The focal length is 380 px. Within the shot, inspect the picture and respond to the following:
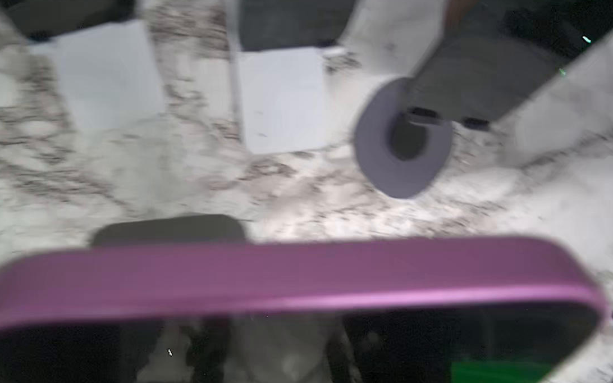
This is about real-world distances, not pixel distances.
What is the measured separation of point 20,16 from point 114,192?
0.108 m

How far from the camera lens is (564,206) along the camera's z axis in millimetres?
363

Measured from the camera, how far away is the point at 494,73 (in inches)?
9.03

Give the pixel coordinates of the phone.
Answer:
(277,274)

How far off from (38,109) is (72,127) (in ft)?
0.078

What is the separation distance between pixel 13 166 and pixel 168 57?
0.128m

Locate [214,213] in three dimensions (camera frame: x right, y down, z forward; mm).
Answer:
(-70, 17, 278)

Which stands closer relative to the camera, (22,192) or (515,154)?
(22,192)

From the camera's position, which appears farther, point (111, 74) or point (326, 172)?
point (326, 172)

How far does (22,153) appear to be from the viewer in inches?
9.49

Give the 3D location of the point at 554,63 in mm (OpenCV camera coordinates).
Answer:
(122, -57, 219)

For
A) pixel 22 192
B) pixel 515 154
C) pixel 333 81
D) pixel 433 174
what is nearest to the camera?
pixel 22 192

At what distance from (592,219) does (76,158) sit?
0.432m

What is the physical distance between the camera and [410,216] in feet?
1.057

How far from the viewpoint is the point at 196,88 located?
0.274 meters

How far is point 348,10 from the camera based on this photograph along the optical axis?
0.235 meters

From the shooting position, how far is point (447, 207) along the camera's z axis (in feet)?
1.086

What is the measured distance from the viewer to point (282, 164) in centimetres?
29.2
